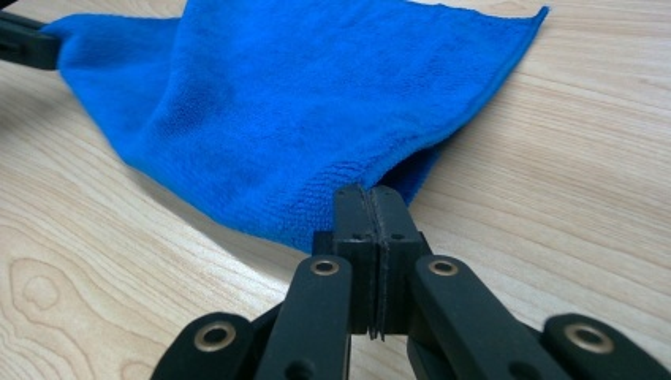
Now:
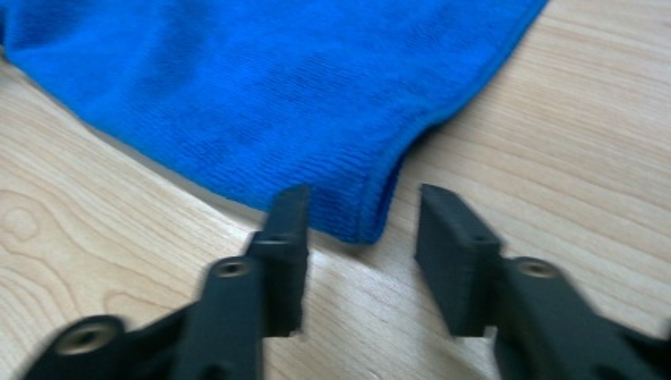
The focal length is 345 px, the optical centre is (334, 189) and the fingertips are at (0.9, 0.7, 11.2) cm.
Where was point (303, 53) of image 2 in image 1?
[306, 107]
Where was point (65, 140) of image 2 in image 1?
[84, 206]
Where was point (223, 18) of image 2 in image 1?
[231, 72]
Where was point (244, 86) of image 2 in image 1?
[252, 138]
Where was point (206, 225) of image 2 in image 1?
[218, 290]
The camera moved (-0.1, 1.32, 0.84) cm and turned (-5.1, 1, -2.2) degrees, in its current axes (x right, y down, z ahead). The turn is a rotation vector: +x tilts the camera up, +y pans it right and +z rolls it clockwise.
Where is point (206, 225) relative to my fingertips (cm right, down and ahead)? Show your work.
Same point in image 1: (218, 290)
Lens distortion: small
Without the rotation = (218, 290) rotated by (5.1, -1, 2.2) degrees = (211, 253)
Disparity in y = 253 - 225 = 28 px
Pixels from centre = 253 - 189 = 64 px
Depth = (focal length * move down - pixels from centre * move ahead) / disparity = (345 * 1.32 - 64 * 0.84) / 28 = (455.4 - 53.76) / 28 = 401.64 / 28 = 14.3 cm
Right of the camera = (x - centre x) * depth / focal length = (206 - 334) * 14.3 / 345 = -5.3 cm
Down from the camera = (y - centre y) * depth / focal length = (225 - 189) * 14.3 / 345 = 1.5 cm
Offset = (right, down, depth) - fingertips = (-5.3, 1.5, 14.3) - (0.9, 0.7, 11.2) = (-6.2, 0.8, 3.1) cm
If I closed now, would that point be between the fingertips? no
